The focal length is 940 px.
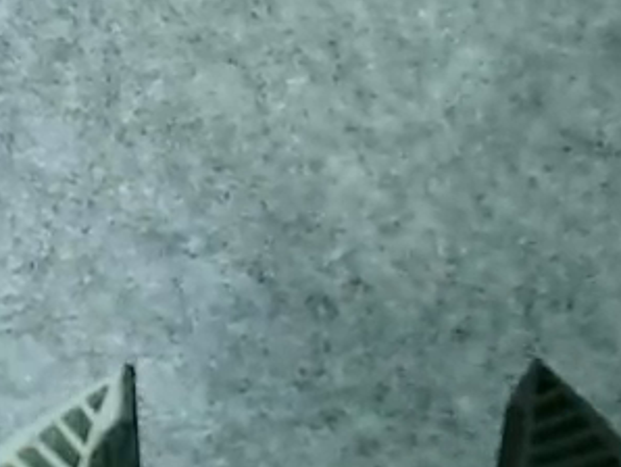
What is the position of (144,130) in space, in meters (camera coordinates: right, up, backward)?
(-0.028, 0.018, -0.160)

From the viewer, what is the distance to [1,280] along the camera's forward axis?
158mm

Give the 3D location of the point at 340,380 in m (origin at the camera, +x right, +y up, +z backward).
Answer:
(0.005, -0.026, -0.167)

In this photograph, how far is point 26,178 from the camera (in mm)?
158

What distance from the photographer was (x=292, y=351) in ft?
0.542

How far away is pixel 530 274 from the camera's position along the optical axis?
0.169m

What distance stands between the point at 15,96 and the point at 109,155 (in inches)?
0.72

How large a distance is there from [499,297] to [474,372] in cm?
1.4

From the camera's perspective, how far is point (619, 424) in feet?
0.567

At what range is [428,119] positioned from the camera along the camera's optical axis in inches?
6.50

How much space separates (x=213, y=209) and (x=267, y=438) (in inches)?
1.65

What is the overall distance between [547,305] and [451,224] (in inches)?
0.89

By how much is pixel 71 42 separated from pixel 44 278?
0.040 metres

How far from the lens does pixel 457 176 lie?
166 millimetres

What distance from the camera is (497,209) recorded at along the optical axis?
0.550 feet

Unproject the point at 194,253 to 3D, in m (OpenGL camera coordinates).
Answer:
(-0.020, -0.003, -0.162)

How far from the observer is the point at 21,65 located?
0.514 ft

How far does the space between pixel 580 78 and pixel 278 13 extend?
0.176 ft
